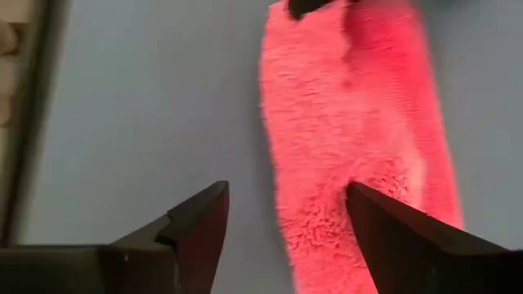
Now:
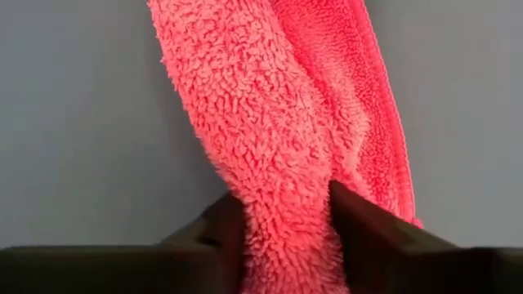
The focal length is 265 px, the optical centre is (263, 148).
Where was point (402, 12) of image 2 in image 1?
[465, 79]
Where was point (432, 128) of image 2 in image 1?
[484, 182]
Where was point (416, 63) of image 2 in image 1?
[474, 124]
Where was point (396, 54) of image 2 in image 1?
[457, 115]
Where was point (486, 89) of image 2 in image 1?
out of view
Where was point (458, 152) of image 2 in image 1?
[508, 205]
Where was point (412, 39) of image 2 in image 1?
[472, 103]
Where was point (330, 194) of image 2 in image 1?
on the gripper
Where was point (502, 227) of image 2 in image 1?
out of view
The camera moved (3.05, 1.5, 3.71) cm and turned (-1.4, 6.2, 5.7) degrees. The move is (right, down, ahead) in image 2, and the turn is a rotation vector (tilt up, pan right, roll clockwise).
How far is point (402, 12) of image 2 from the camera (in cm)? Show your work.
Same point in image 1: (465, 79)
Lens distortion: small
With the camera's turn undone = (465, 79) rotated by (1.4, -6.2, -5.7) degrees = (417, 60)
Disparity in y = 60 - 12 = 48 px
Pixels from centre = 60 - 148 = -88 px
Depth = (focal length · move down - pixels from centre · move ahead) / disparity = (265 · 1.5 - (-88) · 3.71) / 48 = (397.5 - (-326.48)) / 48 = 723.98 / 48 = 15.1 cm
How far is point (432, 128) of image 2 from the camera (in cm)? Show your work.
Same point in image 1: (484, 182)
Lens distortion: small
With the camera's turn undone = (484, 182) rotated by (1.4, -6.2, -5.7) degrees = (441, 154)
Disparity in y = 154 - 128 = 26 px
Pixels from centre = 154 - 148 = 6 px
Depth = (focal length · move down - pixels from centre · move ahead) / disparity = (265 · 1.5 - 6 · 3.71) / 26 = (397.5 - 22.26) / 26 = 375.24 / 26 = 14.4 cm
